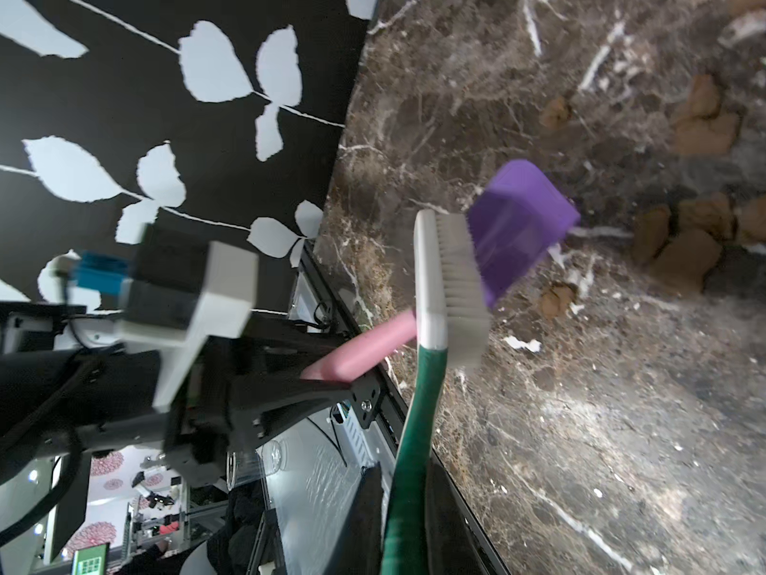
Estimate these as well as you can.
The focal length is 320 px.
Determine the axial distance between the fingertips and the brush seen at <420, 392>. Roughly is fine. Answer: Around 2 centimetres
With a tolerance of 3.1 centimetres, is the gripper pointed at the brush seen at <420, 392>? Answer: Yes
